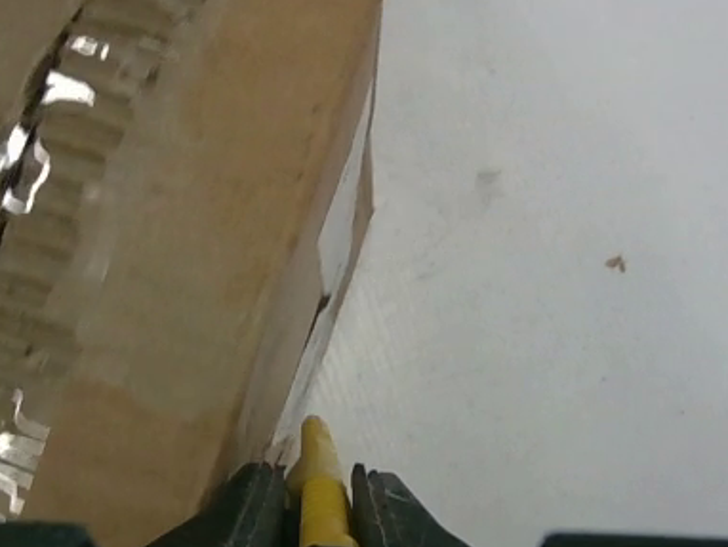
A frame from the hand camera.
Along the camera's viewing axis, the surface at (307, 109) is 13 cm out.
Looking through the camera, the surface at (395, 357) is about 35 cm away.
Along the camera's viewing axis, the surface at (229, 69) is 13 cm out.
The surface at (641, 507) sits 34 cm from the camera.
In this image, the depth of the surface at (626, 462) is roughly 35 cm.
From the lens, the surface at (424, 359) is about 35 cm away.
From the look of it, the surface at (366, 424) is 34 cm from the camera.
From the surface at (229, 69) to the surface at (641, 507) it is 30 cm.
